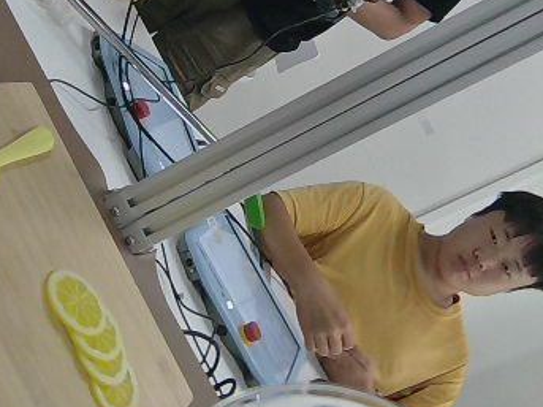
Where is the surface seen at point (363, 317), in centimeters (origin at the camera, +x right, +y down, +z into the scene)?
(19.1, 23.6, 156.1)

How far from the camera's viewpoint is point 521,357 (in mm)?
2664

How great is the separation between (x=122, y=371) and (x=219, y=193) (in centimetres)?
19.0

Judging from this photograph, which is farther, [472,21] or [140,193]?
[140,193]

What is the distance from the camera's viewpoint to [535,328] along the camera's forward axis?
263.2cm

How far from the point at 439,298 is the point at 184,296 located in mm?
761

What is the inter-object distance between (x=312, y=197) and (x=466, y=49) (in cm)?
94.6

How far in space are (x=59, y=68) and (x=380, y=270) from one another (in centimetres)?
84.6

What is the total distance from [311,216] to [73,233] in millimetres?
962

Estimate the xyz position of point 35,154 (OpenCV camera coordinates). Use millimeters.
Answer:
(-199, -41, 608)

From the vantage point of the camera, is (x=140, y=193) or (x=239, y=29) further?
(x=239, y=29)

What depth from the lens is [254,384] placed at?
1091 millimetres

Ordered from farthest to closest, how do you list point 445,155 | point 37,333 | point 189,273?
point 445,155 > point 189,273 > point 37,333

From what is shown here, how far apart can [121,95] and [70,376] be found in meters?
0.611

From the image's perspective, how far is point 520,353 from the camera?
2.662 m

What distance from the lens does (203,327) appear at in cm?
105.2

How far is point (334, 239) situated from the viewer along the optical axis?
158.2 centimetres

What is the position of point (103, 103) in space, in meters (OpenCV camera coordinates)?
(-0.239, -0.142, 1.025)

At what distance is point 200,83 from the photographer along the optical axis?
173.3cm

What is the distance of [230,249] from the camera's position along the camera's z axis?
3.946 ft

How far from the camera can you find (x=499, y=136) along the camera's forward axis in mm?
2500

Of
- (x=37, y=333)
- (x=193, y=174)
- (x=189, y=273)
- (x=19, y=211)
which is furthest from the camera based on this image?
(x=189, y=273)

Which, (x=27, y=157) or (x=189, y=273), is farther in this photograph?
(x=189, y=273)
